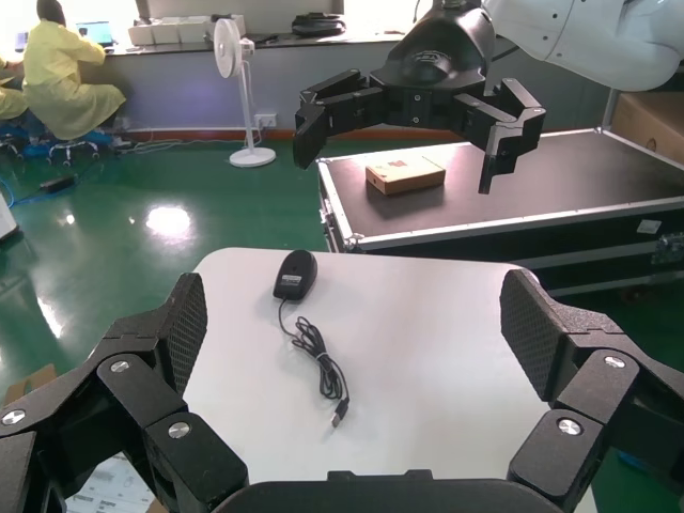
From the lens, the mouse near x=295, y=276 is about seven hundred fifty-eight millimetres away.
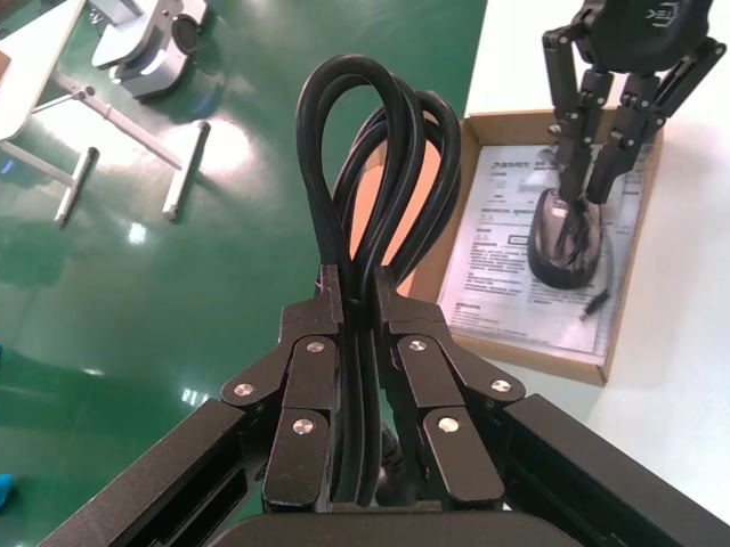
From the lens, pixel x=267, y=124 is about two thousand forty-two millimetres away.
